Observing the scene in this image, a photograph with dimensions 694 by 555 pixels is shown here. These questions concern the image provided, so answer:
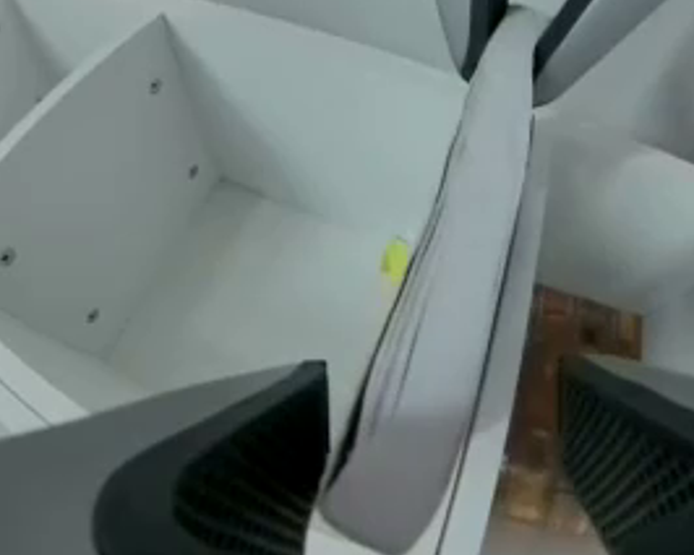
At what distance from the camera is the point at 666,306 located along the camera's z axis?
0.371 m

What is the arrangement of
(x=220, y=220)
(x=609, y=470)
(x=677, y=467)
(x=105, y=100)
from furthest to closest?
(x=220, y=220)
(x=105, y=100)
(x=609, y=470)
(x=677, y=467)

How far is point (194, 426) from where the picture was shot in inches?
2.60

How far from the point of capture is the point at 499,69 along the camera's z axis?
10.7cm

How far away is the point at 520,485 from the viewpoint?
39.6cm

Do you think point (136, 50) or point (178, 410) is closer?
point (178, 410)

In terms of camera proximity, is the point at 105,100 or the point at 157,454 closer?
the point at 157,454

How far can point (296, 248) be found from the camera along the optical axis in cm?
42.3

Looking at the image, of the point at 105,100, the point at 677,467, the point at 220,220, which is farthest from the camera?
the point at 220,220

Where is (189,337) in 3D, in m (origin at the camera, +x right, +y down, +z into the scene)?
(-0.153, 0.061, 0.396)

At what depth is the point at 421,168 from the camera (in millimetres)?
323

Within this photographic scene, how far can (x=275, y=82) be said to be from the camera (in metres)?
0.311

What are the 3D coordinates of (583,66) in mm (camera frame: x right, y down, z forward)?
(83, -74, 108)

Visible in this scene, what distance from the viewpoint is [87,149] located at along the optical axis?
11.61 inches

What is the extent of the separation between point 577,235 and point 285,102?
30.6cm

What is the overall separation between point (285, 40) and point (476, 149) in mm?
242

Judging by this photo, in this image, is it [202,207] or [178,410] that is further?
[202,207]

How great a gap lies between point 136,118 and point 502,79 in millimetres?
336

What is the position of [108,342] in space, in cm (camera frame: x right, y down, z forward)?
(-23.6, 7.1, 38.9)

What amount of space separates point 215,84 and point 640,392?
0.389 meters

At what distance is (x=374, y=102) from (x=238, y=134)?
16.9 cm

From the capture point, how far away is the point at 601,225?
1.024 ft

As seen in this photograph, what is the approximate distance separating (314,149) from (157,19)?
185mm
